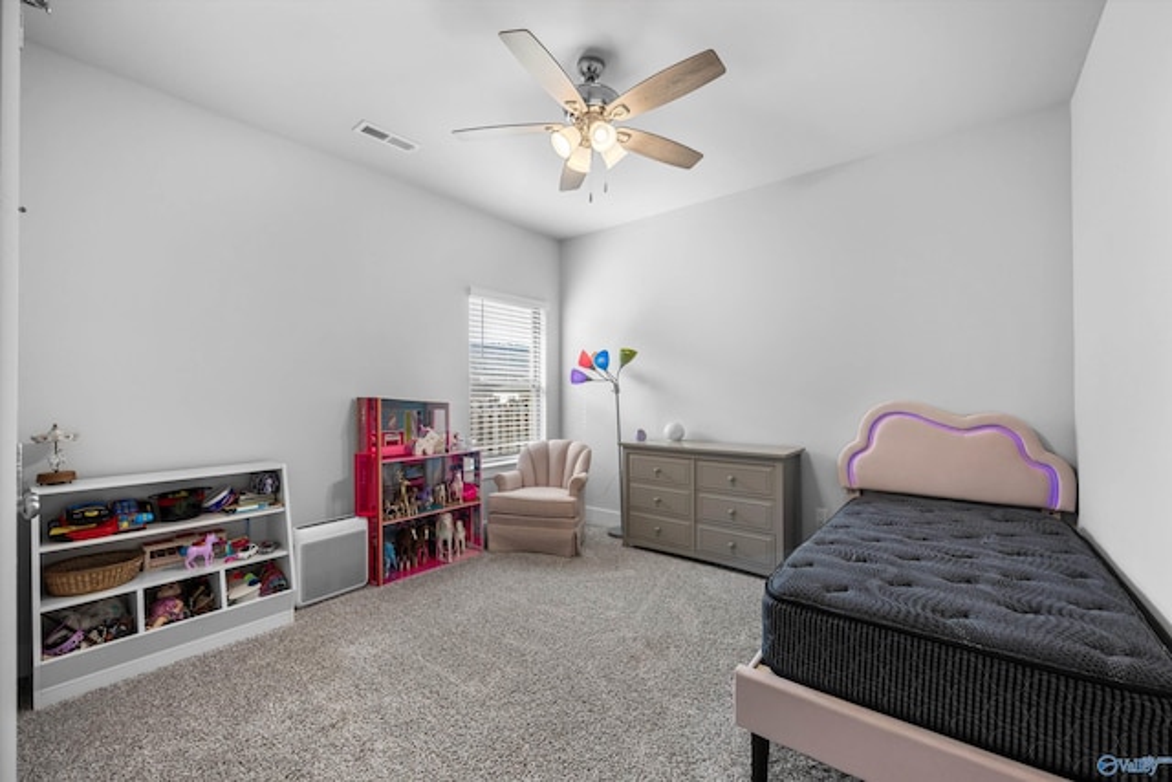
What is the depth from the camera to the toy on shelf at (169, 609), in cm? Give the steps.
Opposite edges: (167, 584), (167, 624)
Real size across the line of sight: about 19.2 cm
Size in the image = 624 - 584 = 40 px
Focal length: about 490 px
Distance from the camera = focal length * real size / size in the image = 490 * 19.2 / 40 = 235.2 cm
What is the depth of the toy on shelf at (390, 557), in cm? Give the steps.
Opposite edges: (390, 541), (391, 576)
Real size across the line of sight: about 23.6 cm
Size in the image = sqrt((391 - 390)^2 + (576 - 541)^2) = 35 px
Distance from the camera = focal length * real size / size in the image = 490 * 23.6 / 35 = 330.4 cm
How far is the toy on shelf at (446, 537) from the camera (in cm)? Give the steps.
Opposite edges: (445, 512), (445, 561)
Real size across the line of sight: about 36.3 cm
Size in the image = 561 - 512 = 49 px
Distance from the camera = focal length * real size / size in the image = 490 * 36.3 / 49 = 363.0 cm
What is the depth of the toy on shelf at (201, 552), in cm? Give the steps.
Opposite edges: (207, 532), (196, 567)
Real size across the line of sight: about 18.2 cm
Size in the image = sqrt((207 - 196)^2 + (567 - 532)^2) = 37 px
Distance from the camera = focal length * real size / size in the image = 490 * 18.2 / 37 = 241.0 cm
